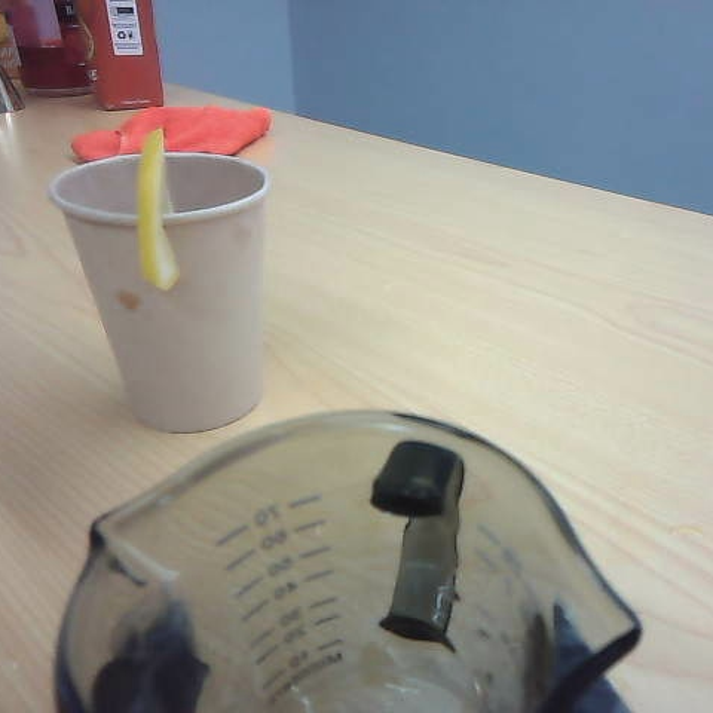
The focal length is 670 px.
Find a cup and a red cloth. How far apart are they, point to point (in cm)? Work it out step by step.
Cup: pixel (187, 340), depth ≈ 24.4 cm
Red cloth: pixel (204, 129), depth ≈ 60.5 cm
Offset across the image ≈ 22.5 cm
Depth offset = 60.5 − 24.4 = 36.1 cm
Distance = √(offset across the image² + depth offset²) = √(22.5² + 36.1²) = 42.5 cm
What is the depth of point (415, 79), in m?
1.952
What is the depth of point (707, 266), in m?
0.432
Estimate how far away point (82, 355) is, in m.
0.314
